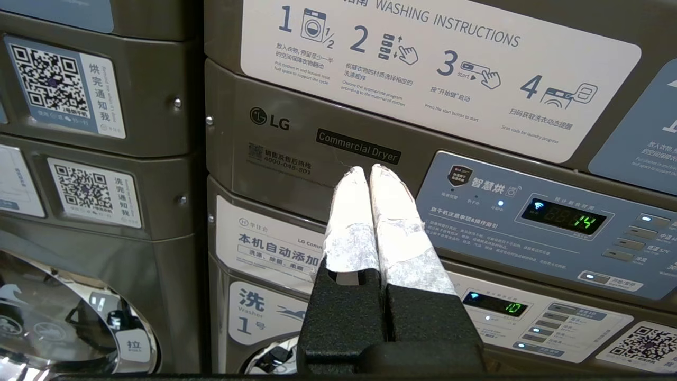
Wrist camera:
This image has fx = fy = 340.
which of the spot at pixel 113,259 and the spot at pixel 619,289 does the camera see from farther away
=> The spot at pixel 113,259.
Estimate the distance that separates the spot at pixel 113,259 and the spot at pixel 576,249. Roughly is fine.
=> 580 mm.
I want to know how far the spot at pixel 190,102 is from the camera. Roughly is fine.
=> 377 mm.
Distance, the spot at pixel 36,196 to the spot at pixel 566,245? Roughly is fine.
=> 603 mm.
